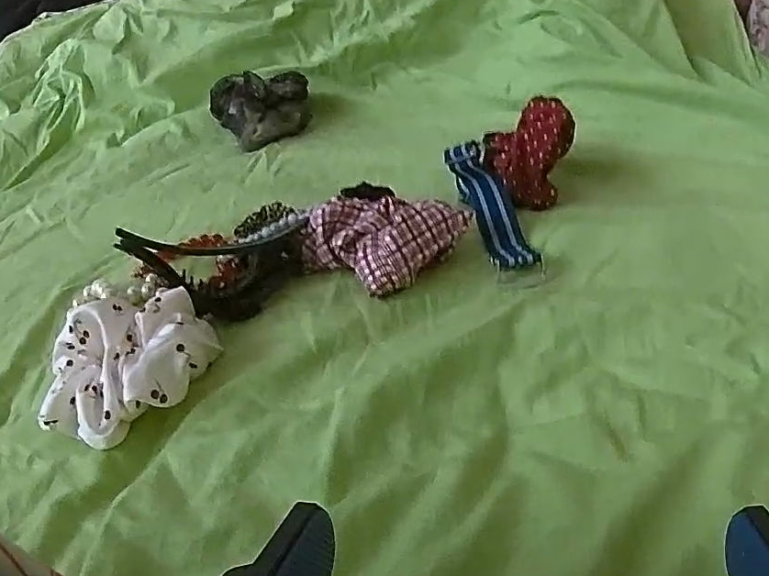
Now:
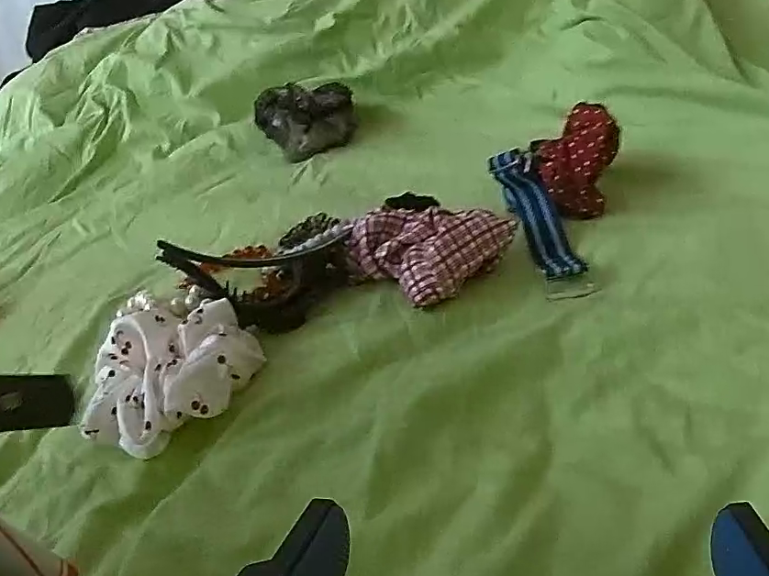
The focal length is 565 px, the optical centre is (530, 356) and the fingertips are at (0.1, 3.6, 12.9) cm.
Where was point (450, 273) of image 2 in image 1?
[405, 262]
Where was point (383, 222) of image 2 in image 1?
[338, 211]
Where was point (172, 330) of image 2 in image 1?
[129, 319]
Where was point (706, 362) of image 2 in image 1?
[658, 352]
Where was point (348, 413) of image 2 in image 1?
[305, 401]
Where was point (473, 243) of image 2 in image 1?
[428, 233]
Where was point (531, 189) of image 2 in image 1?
[486, 180]
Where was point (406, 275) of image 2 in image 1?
[361, 264]
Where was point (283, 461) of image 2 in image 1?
[242, 450]
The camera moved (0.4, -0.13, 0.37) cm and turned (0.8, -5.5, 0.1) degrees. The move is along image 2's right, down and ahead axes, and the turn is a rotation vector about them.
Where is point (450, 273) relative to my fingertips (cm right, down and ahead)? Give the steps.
Match in image 1: (405, 262)
Lens distortion: too large to triangulate
Estimated depth: about 26.0 cm
Right of the camera = (x - centre x) * depth / focal length = (450 - 530) * 26.0 / 565 = -3.7 cm
Down from the camera = (y - centre y) * depth / focal length = (273 - 356) * 26.0 / 565 = -3.8 cm
From the fingertips = (right, down, depth) - fingertips = (-3.7, -3.8, 26.0) - (0.1, 3.6, 12.9) = (-3.8, -7.4, 13.1) cm
Between the fingers? no
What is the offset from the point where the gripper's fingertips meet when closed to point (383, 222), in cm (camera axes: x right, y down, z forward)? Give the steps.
Match in image 1: (338, 211)
Lens distortion: too large to triangulate
Estimated depth: about 28.3 cm
Right of the camera: about -7.7 cm
Down from the camera: about -7.0 cm
From the fingertips = (right, down, depth) - fingertips = (-7.7, -7.0, 28.3) - (0.1, 3.6, 12.9) = (-7.8, -10.6, 15.4) cm
Between the fingers? no
